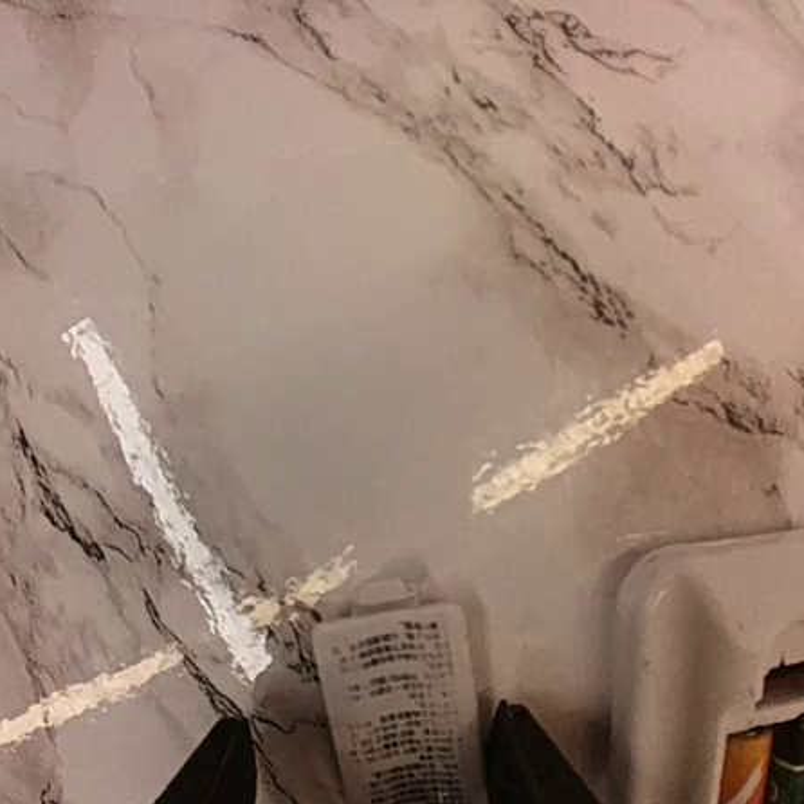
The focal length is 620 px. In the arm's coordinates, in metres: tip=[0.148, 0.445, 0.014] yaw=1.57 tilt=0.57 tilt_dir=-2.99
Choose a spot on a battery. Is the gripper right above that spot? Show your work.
Battery: at (750, 749)
Going straight down, the gripper lands at: (371, 739)
Error right in the picture ≈ 0.059 m
Error up in the picture ≈ 0.000 m
Picture right, in the arm's axes = (cos(yaw), sin(yaw)) = (cos(1.57), sin(1.57)) = (0.001, 1.000)
Picture up, in the arm's axes = (-sin(yaw), cos(yaw)) = (-1.000, 0.001)
Move = error right × picture right + error up × picture up = 0.059 × (0.001, 1.000) + 0.000 × (-1.000, 0.001) = (0.000, 0.059) m
Target = tip + move = (0.148, 0.445) + (0.000, 0.059) = (0.148, 0.504) m
Distance to move = √(0.000² + 0.059²) = 0.059 m
Lined up (within 0.02 m)? 0.059 ≥ 0.02, so no
